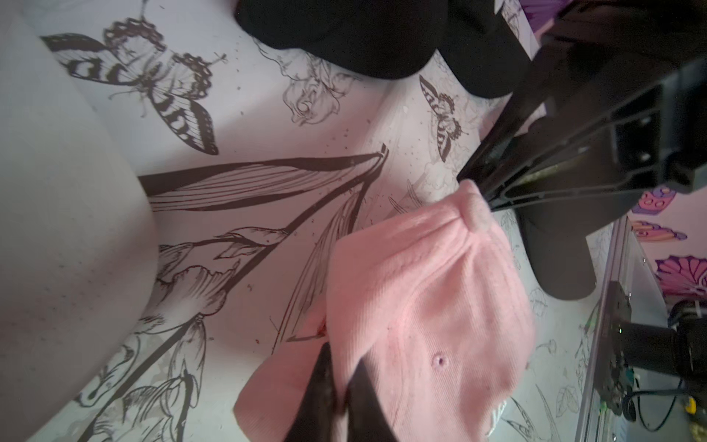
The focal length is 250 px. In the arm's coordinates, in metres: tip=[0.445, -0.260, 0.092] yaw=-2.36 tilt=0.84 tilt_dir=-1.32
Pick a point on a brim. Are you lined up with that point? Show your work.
Brim: at (487, 60)
Where the gripper would land if lowered straight down: (282, 324)
Error right in the image ≈ 0.236 m
Error up in the image ≈ 0.275 m
Image right, in the arm's axes = (cos(yaw), sin(yaw)) = (cos(-2.36), sin(-2.36)) = (-0.710, -0.704)
Image up, in the arm's axes = (-sin(yaw), cos(yaw)) = (0.704, -0.710)
Move = error right × image right + error up × image up = 0.236 × (-0.710, -0.704) + 0.275 × (0.704, -0.710) = (0.026, -0.361) m
New position = tip + move = (0.445, -0.260) + (0.026, -0.361) = (0.471, -0.621) m
Length of the move = √(0.026² + (-0.361)²) = 0.362 m
Lined up (within 0.02 m)? 0.362 ≥ 0.02, so no
